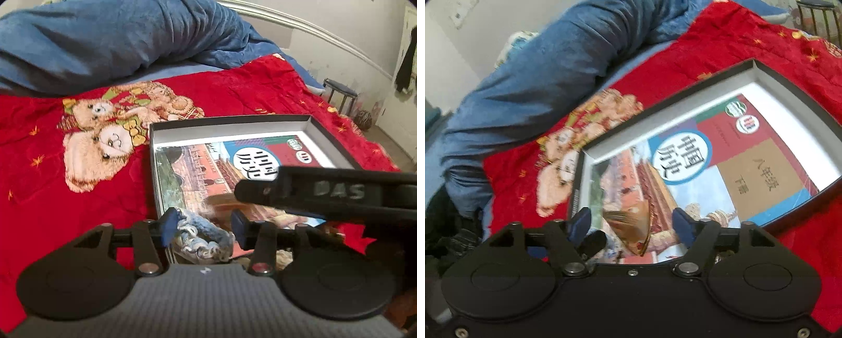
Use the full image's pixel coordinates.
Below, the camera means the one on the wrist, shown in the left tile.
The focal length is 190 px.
(1) Which object has the greater depth, the red blanket seen at (x=78, y=208) or the box seen at (x=328, y=137)?
(A) the red blanket
(B) the box
Solution: B
(2) Identify the one closer to the camera: point (x=144, y=126) or point (x=119, y=81).
(A) point (x=119, y=81)
(B) point (x=144, y=126)
Solution: B
(3) Which is at less depth: point (x=344, y=144) or point (x=349, y=90)?
(A) point (x=349, y=90)
(B) point (x=344, y=144)
Solution: B
(4) dist point (x=119, y=81) to the red blanket seen at (x=78, y=208)?
(A) 0.22 metres
(B) 0.05 metres
(C) 0.45 metres
(D) 0.11 metres
Solution: C
(5) If I'm looking through this camera, how far away is point (x=198, y=203)?
(A) 0.23 metres
(B) 0.36 metres
(C) 0.56 metres
Solution: A
(6) Quick check: how far is the box seen at (x=328, y=137) from point (x=144, y=126)?
(A) 0.35 metres
(B) 0.17 metres
Solution: A
(7) In the actual world, point (x=60, y=239) is how far from point (x=313, y=16)?
(A) 0.50 metres
(B) 3.16 metres
(C) 1.72 metres
(D) 0.93 metres
Solution: C
